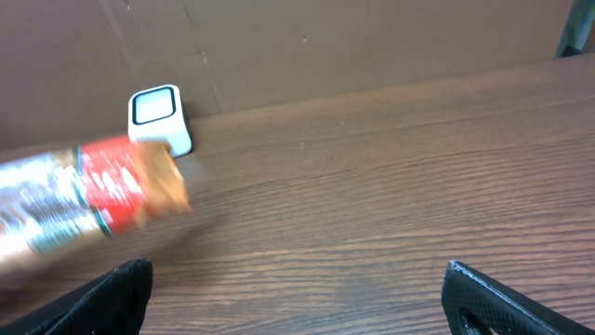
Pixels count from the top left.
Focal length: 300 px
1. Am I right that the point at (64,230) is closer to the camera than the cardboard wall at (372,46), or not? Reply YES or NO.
YES
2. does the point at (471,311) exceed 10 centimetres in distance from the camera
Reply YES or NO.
NO
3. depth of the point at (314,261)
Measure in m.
0.299 metres
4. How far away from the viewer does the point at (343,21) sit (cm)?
54.4 centimetres
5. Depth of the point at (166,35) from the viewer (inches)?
21.9 inches
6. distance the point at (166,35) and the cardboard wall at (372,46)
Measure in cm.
38.5 centimetres
